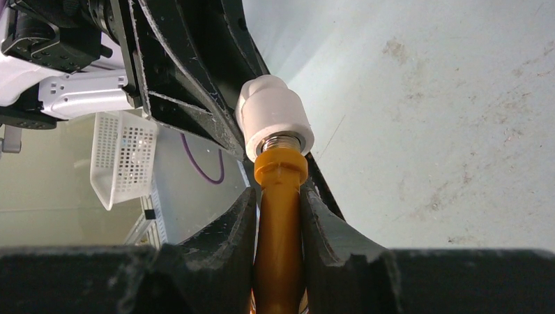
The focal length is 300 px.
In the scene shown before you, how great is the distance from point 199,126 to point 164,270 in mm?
177

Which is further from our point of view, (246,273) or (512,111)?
(512,111)

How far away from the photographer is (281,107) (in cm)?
15.9

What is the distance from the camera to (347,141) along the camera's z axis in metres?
0.377

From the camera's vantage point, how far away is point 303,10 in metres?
0.449

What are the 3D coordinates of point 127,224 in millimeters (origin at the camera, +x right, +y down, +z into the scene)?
(-469, 211, 941)

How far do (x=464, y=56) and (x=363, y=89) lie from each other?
0.110m

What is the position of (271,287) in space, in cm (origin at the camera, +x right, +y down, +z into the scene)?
(-0.2, 4.7, 10.7)

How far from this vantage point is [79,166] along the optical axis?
4.388 feet

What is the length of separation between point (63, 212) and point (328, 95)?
145.2 centimetres

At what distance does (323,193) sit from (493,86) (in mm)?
220

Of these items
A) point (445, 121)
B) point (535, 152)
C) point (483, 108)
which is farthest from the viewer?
point (445, 121)

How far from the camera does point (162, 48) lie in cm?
19.1

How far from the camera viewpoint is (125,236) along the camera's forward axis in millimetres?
937

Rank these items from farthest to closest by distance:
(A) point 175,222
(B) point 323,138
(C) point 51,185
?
(C) point 51,185, (A) point 175,222, (B) point 323,138

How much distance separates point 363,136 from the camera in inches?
14.20

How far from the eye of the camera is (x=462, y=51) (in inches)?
11.28

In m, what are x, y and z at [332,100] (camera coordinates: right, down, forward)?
(0.073, -0.076, 0.399)

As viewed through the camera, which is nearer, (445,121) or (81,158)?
(445,121)

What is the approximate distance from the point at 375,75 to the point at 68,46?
311mm

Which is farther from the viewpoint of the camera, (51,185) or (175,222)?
(51,185)

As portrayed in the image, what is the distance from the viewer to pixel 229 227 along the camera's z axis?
93 mm

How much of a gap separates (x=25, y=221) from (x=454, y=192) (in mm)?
1600
